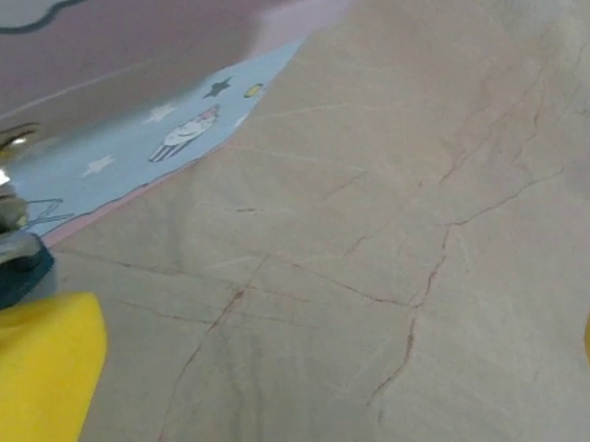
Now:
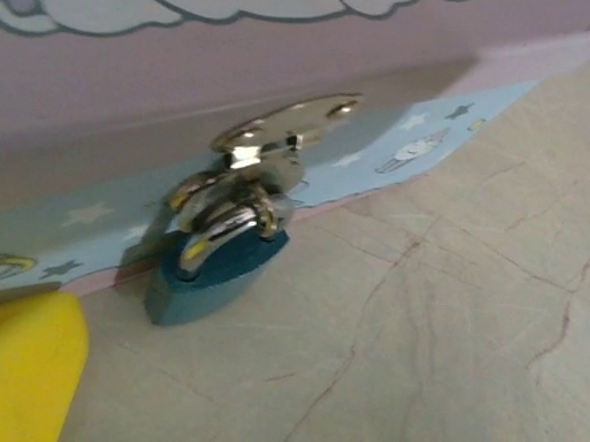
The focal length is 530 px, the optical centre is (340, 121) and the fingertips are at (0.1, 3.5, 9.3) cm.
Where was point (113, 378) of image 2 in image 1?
out of view
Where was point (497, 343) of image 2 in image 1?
[335, 385]
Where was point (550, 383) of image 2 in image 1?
[394, 415]
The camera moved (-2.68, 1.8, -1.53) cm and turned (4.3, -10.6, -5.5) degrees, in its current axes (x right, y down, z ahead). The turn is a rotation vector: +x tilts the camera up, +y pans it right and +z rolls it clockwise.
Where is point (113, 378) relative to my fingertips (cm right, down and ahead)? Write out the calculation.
Same point in image 1: out of view, so can't triangulate
Estimated depth ≈ 10.1 cm
Right of the camera = (x - centre x) × depth / focal length = (113 - 340) × 10.1 / 530 = -4.3 cm
Down from the camera = (y - centre y) × depth / focal length = (378 - 121) × 10.1 / 530 = 4.9 cm
From the fingertips = (right, down, depth) - fingertips = (-4.3, 4.9, 10.1) - (0.1, 3.5, 9.3) = (-4.4, 1.4, 0.8) cm
Would the fingertips close on that exact spot? maybe
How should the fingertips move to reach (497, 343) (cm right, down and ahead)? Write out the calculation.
Same point in image 1: (335, 385)
Lens distortion: small
Without the rotation = (335, 385) rotated by (-4.3, 10.6, 5.5) degrees = (407, 443)
Disparity in y = 443 - 343 = 100 px
Pixels from centre = 443 - 121 = 322 px
Depth = (focal length × move down - pixels from centre × move ahead) / disparity = (530 × 1.8 - 322 × (-1.53)) / 100 = (954 - (-492.66)) / 100 = 1446.66 / 100 = 14.5 cm
Right of the camera = (x - centre x) × depth / focal length = (497 - 340) × 14.5 / 530 = 4.3 cm
Down from the camera = (y - centre y) × depth / focal length = (343 - 121) × 14.5 / 530 = 6.1 cm
From the fingertips = (right, down, depth) - fingertips = (4.3, 6.1, 14.5) - (0.1, 3.5, 9.3) = (4.2, 2.6, 5.2) cm
Would the fingertips close on that exact spot? no
